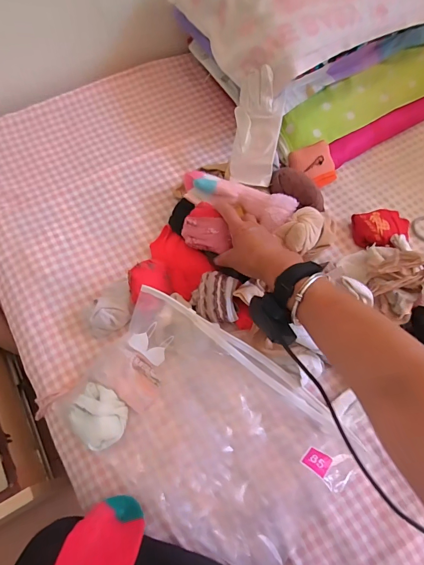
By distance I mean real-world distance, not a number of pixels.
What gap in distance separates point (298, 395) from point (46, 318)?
15.58 inches

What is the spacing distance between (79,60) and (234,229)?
1.640 feet

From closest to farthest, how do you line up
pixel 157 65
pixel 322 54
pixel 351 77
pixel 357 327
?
pixel 357 327 → pixel 322 54 → pixel 351 77 → pixel 157 65

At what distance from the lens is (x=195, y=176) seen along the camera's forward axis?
0.58 metres

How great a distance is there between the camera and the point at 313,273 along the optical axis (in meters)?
0.39

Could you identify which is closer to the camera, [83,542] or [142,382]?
[83,542]

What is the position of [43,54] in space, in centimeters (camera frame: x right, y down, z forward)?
(-31.6, -42.7, 64.2)

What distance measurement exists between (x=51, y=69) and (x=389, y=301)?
741 mm

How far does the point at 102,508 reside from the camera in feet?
1.34

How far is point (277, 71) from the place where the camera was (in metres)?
0.55

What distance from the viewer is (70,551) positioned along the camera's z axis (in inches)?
13.92

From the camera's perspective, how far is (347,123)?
63.9 cm

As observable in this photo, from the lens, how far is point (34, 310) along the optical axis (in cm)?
53.6

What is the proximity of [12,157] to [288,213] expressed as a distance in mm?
526

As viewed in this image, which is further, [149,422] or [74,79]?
[74,79]

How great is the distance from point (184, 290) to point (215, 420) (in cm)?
19.6

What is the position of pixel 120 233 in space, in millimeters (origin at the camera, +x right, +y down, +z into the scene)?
(-160, -86, 595)

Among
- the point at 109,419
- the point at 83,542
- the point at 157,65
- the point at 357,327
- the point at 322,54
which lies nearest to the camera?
the point at 357,327

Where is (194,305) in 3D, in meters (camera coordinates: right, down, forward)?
(-0.026, 0.035, 0.519)

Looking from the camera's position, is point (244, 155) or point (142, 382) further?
point (244, 155)

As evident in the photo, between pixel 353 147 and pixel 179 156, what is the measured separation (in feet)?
1.08

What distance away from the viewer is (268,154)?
0.56m

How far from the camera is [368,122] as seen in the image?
2.157ft
